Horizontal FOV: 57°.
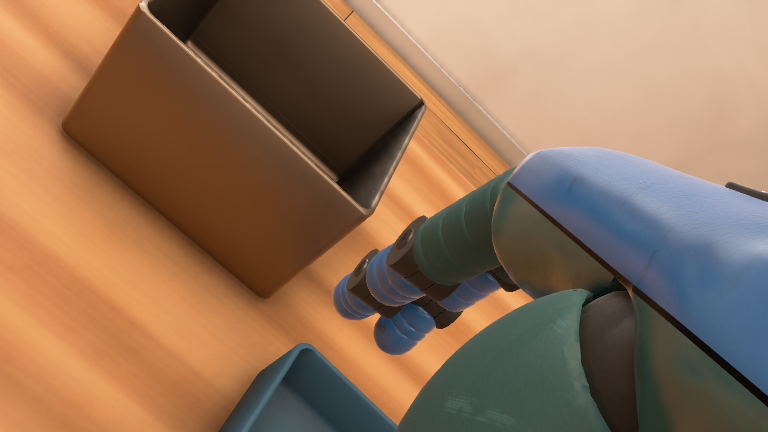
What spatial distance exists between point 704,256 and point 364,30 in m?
2.325

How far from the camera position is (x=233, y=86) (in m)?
0.427

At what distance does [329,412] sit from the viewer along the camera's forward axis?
33.2 centimetres

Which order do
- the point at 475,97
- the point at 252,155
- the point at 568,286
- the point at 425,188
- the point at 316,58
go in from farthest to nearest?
the point at 475,97 → the point at 425,188 → the point at 316,58 → the point at 252,155 → the point at 568,286

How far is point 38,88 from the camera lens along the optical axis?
33.6 centimetres

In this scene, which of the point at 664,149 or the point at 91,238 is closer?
the point at 91,238

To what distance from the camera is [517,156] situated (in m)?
2.471

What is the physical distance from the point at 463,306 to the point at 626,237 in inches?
4.54

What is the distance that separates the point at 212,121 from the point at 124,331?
9.6 cm

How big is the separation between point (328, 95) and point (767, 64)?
6.827 ft

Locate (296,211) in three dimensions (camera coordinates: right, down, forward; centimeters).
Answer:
(-3.9, -0.2, 31.8)

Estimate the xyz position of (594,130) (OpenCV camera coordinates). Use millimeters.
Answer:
(699, -284, 2353)

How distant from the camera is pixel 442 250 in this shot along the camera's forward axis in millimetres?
159

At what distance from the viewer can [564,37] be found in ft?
7.257

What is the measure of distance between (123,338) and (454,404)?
24.1 cm

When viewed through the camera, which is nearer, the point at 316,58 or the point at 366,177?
the point at 366,177

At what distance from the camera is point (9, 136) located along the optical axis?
0.311 metres

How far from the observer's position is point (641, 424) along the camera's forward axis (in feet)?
0.245

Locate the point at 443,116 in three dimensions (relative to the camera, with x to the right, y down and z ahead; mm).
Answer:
(199, -332, 2365)

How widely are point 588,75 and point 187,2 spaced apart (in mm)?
2081

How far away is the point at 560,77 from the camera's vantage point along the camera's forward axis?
228.5cm

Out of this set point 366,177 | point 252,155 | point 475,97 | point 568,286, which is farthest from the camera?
point 475,97

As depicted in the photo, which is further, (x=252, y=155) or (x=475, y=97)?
(x=475, y=97)
